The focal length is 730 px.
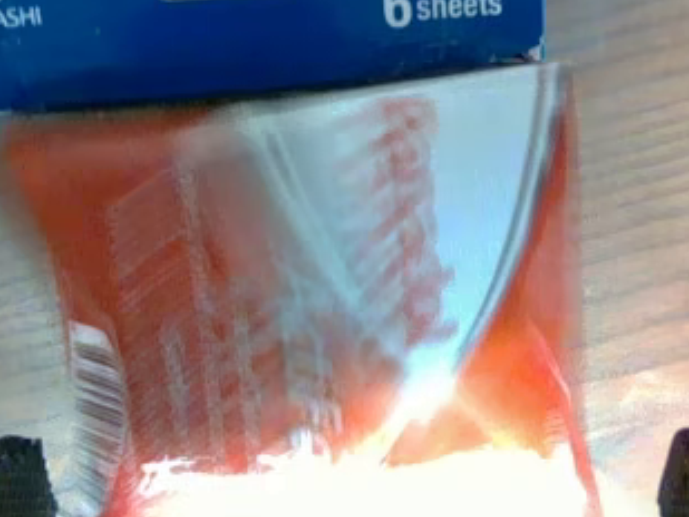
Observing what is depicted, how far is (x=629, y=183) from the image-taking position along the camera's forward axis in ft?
0.512

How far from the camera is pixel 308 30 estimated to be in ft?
0.355

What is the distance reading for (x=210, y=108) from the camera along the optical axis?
10.9 centimetres

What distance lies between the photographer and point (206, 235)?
10.9cm

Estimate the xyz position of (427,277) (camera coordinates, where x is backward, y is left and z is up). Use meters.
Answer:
(-0.115, -0.013, -0.003)

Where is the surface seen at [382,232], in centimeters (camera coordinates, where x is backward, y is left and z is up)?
(-11.3, -0.6, 0.4)

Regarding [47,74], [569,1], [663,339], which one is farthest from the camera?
[663,339]

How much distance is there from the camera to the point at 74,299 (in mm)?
110

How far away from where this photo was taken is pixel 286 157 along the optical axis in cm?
10.8

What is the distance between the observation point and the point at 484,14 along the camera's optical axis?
4.43 inches

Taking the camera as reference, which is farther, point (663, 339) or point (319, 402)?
point (663, 339)

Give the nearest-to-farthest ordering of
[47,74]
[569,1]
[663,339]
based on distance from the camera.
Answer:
[47,74], [569,1], [663,339]

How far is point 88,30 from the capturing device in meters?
0.104

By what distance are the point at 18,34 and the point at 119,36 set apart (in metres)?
0.014

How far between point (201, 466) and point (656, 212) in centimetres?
10.9

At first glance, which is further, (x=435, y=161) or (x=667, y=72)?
(x=667, y=72)

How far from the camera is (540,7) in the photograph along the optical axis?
114 mm

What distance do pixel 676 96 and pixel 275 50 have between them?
9.3cm

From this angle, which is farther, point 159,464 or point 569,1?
point 569,1

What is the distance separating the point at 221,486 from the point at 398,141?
0.064 meters

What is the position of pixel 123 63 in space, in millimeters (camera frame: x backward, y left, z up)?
(-105, 33, 29)

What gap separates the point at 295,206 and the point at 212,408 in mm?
36
